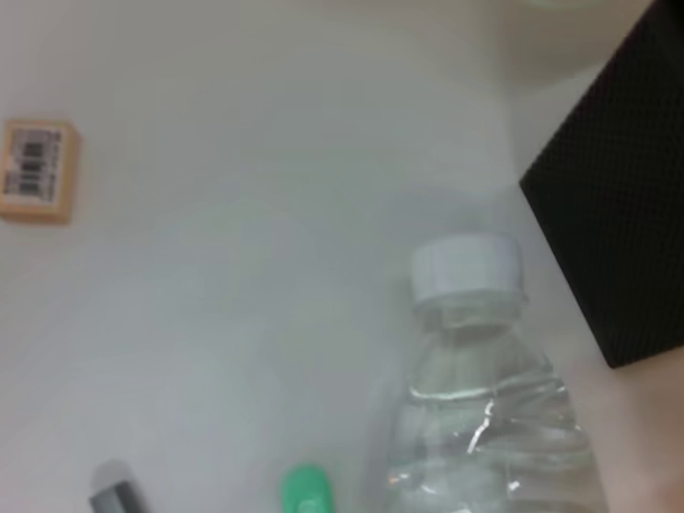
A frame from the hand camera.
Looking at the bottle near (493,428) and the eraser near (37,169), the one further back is the eraser.
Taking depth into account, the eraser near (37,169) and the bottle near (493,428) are 16.3 cm apart.
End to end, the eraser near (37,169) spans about 3.4 cm.
